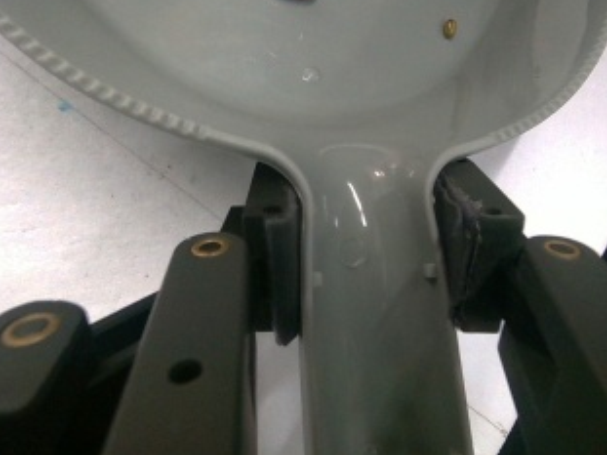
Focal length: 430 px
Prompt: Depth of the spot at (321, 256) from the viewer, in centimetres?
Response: 8.5

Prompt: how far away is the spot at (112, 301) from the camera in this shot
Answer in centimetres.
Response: 11.0

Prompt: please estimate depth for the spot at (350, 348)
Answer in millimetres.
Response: 79

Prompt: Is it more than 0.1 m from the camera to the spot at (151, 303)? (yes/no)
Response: no

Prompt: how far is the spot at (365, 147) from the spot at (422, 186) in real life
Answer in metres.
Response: 0.017

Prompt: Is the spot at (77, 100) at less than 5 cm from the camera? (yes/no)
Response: no

